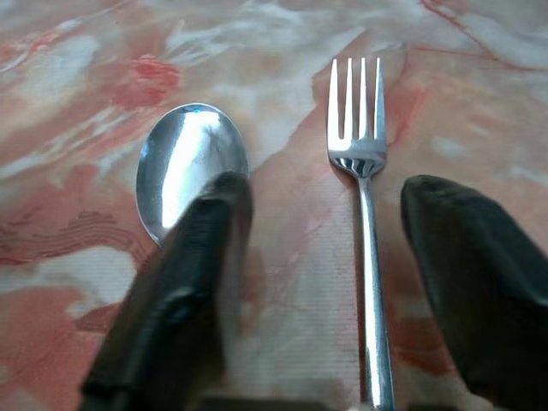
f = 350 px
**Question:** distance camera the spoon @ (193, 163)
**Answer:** Around 11.8 cm

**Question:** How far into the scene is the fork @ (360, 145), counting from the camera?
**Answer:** Around 13.8 cm

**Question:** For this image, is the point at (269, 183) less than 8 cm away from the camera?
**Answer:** No

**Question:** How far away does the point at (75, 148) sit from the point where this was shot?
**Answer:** Around 15.3 cm

